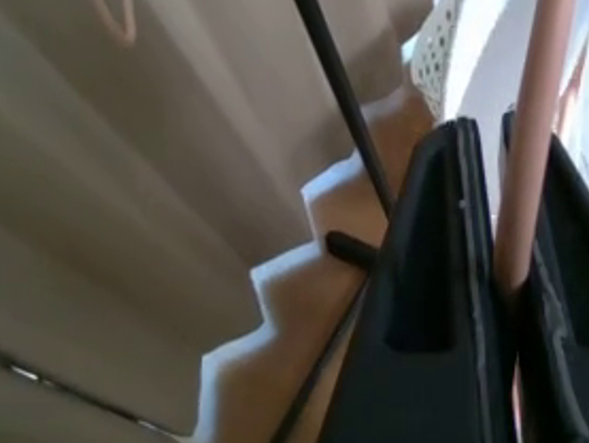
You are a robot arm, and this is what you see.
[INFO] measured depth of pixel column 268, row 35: 1.13 m
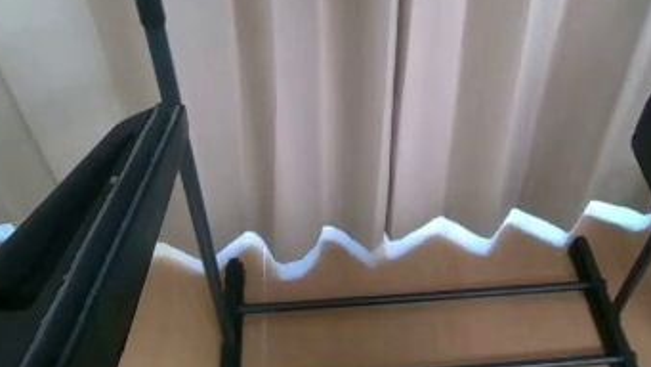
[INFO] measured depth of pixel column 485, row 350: 1.25 m
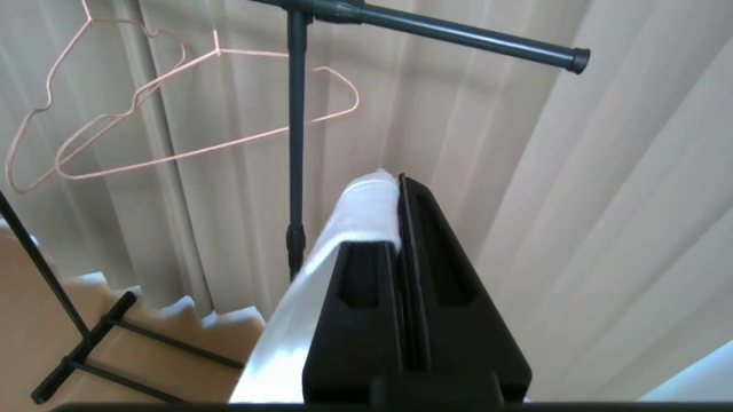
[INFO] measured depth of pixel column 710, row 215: 0.70 m
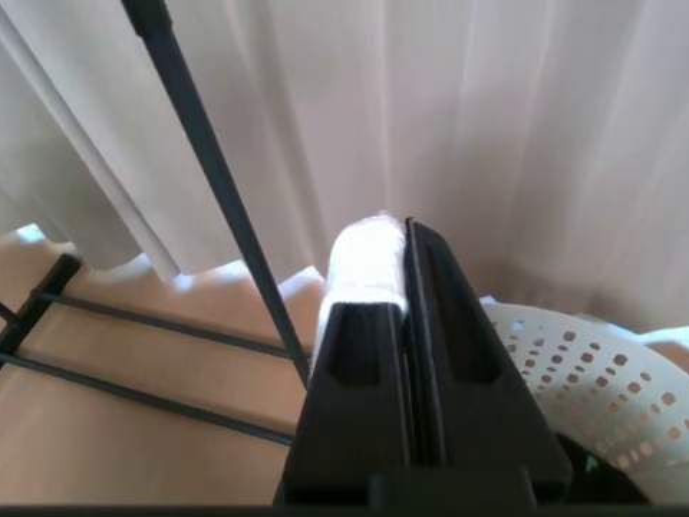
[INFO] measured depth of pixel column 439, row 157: 0.70 m
